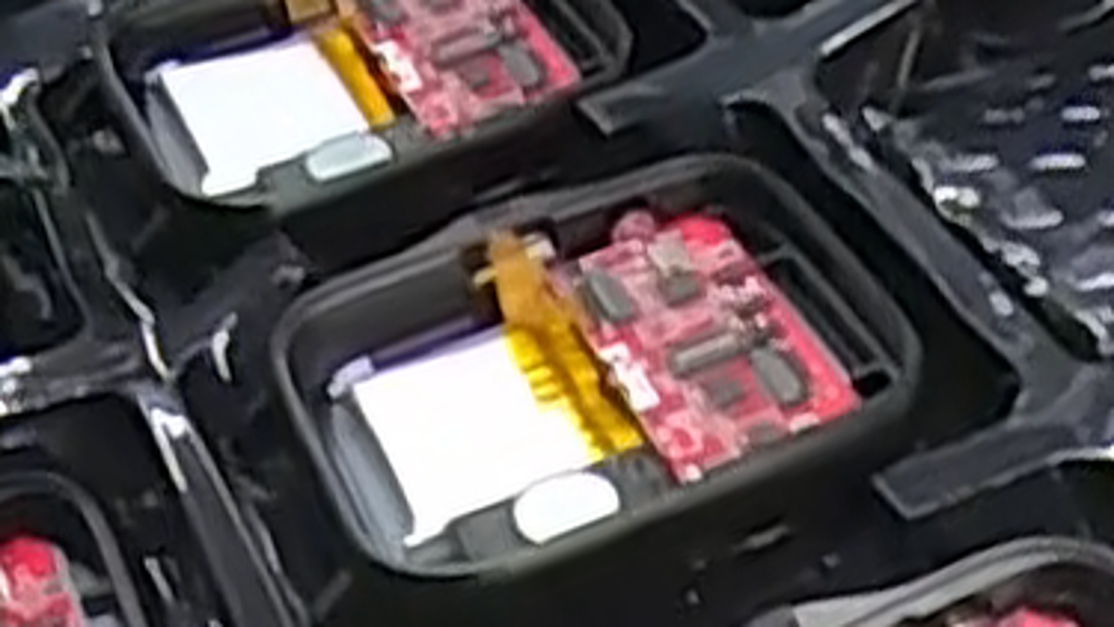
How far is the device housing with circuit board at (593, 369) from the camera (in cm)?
15.5
